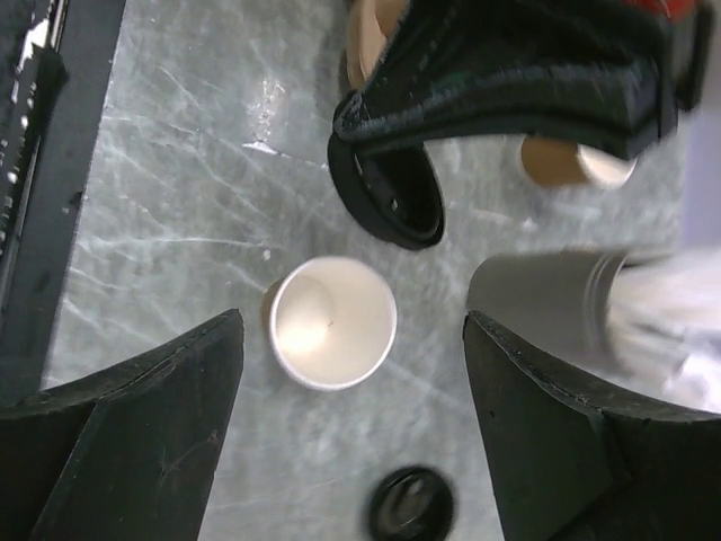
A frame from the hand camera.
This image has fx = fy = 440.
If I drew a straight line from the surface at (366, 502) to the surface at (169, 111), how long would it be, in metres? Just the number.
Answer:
0.369
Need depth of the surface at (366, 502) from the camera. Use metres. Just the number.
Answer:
0.400
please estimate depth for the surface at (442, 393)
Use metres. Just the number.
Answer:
0.440
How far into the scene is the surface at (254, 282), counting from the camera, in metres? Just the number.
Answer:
0.359
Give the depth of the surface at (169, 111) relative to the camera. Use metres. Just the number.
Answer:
0.334
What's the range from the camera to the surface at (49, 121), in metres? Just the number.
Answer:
0.303
